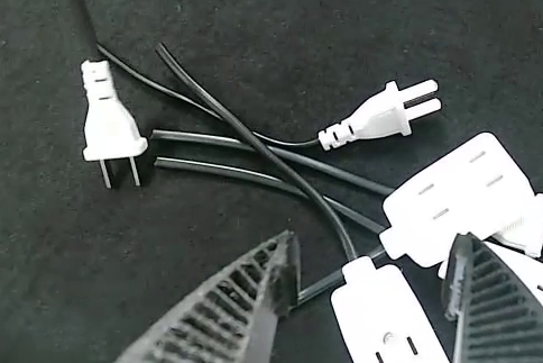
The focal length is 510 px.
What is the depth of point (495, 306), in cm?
10.5
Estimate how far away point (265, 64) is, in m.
0.237
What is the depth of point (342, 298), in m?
0.178
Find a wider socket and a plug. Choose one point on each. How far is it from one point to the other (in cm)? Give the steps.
Wider socket: pixel (458, 196), depth ≈ 18.1 cm
Plug: pixel (539, 225), depth ≈ 19.3 cm
Gap across the image ≈ 3.5 cm
Depth gap = 19.3 - 18.1 = 1.2 cm
Distance = sqrt(gap across the image^2 + depth gap^2) = sqrt(3.5^2 + 1.2^2) = 3.7 cm
